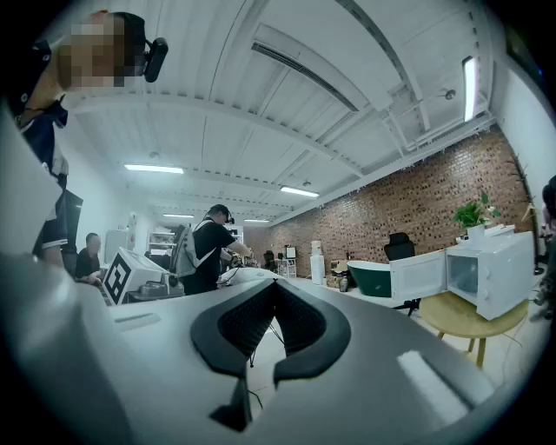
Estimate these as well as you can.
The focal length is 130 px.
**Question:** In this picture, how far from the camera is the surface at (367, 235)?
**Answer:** Around 2783 millimetres

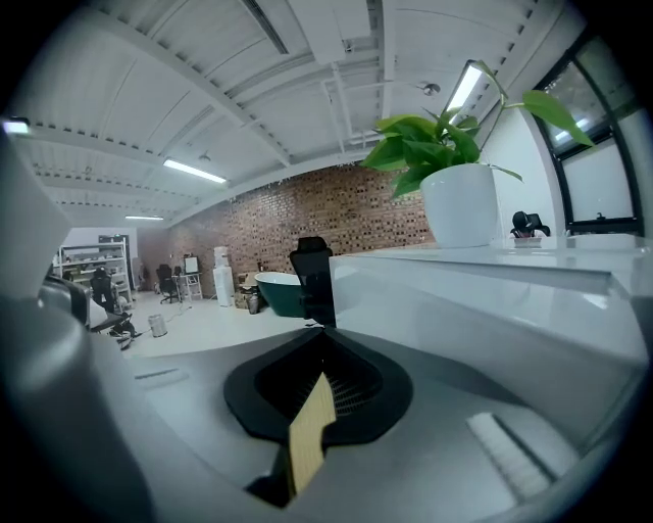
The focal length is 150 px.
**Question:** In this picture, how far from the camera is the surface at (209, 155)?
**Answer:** Around 2082 millimetres

